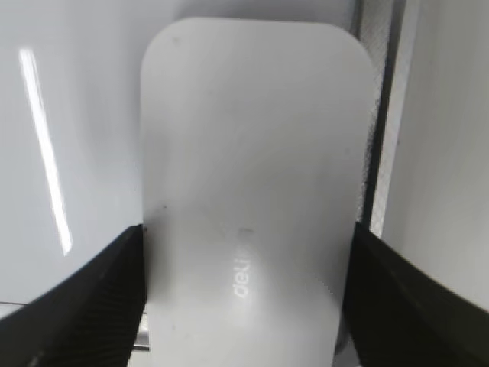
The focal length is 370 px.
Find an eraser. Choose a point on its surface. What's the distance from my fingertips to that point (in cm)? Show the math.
Where the fingertips would meet: at (242, 248), depth ≈ 12.1 cm
Eraser: at (252, 199), depth ≈ 10.7 cm
Forward = object depth − fingertip depth = 10.7 − 12.1 = -1.4 cm
Right of the fingertips ≈ 0.3 cm
Down from the fingertips ≈ -1.7 cm
Straight-line distance = √(forward² + right² + down²) = √((-1.4)² + 0.3² + (-1.7)²) = 2.2 cm
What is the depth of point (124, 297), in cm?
9.6
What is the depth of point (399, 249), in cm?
15.6
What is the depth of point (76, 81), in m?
0.139
